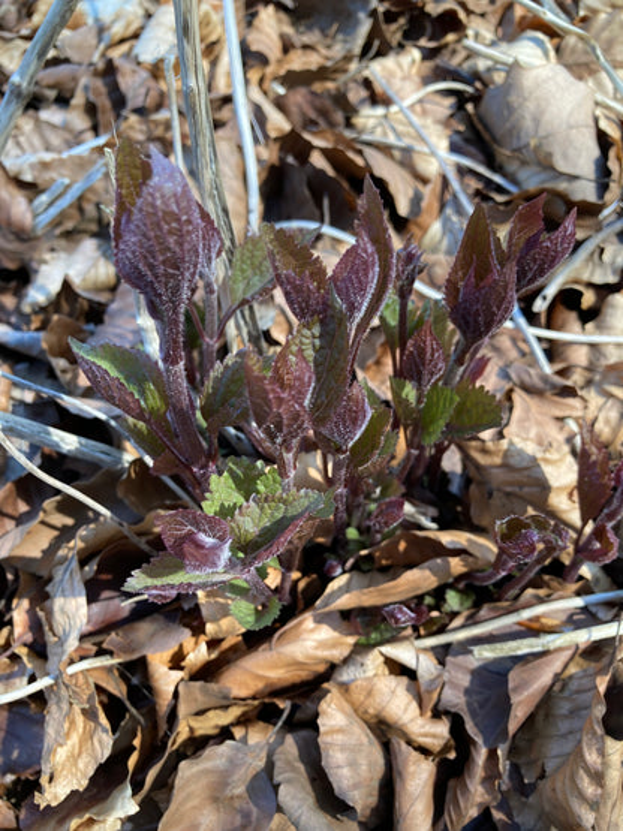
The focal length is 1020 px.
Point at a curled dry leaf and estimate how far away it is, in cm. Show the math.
Location: (351, 756)
Endpoints: (330, 688), (373, 822)
Size in pixels = sqrt((373 - 330)**2 + (822 - 688)**2) = 141 px
Real size ~ 5.9 cm
Distance = focal length * real size / size in pixels = 1020 * 5.9 / 141 = 42.7 cm
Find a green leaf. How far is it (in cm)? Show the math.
Location: (330, 363)
Endpoints: (321, 425), (336, 295)
Size in pixels = sqrt((336 - 321)**2 + (425 - 295)**2) = 131 px
Real size ~ 4.4 cm
Distance = focal length * real size / size in pixels = 1020 * 4.4 / 131 = 34.3 cm
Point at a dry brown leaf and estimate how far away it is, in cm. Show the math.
Location: (391, 584)
Endpoints: (316, 604), (481, 565)
Size in pixels = sqrt((481 - 316)**2 + (604 - 565)**2) = 170 px
Real size ~ 7.4 cm
Distance = focal length * real size / size in pixels = 1020 * 7.4 / 170 = 44.4 cm
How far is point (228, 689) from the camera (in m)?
0.430
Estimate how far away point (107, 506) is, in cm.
48.3
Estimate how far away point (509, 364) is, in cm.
55.3
